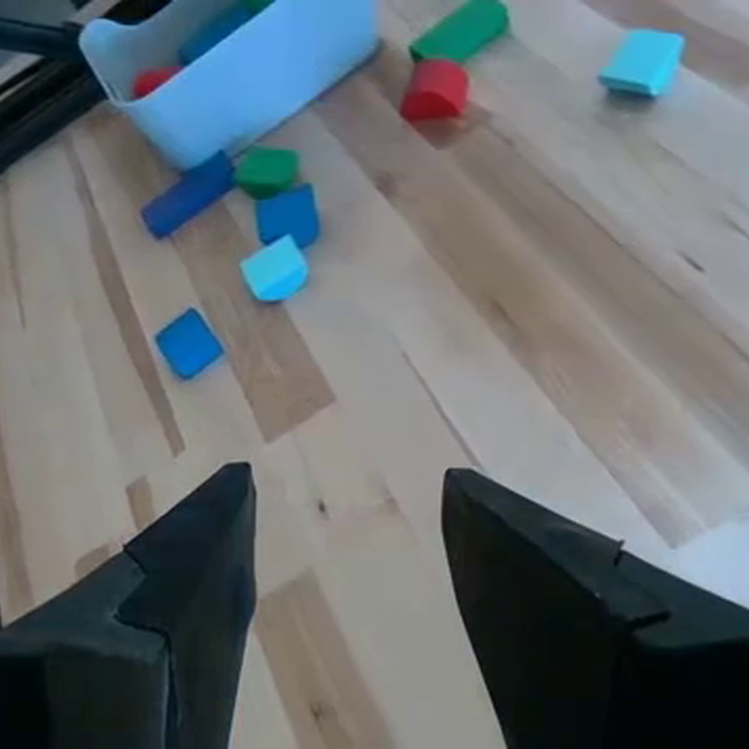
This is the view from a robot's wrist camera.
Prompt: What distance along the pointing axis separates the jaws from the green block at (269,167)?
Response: ~37.0 cm.

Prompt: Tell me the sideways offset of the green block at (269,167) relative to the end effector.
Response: Left 2.2 cm.

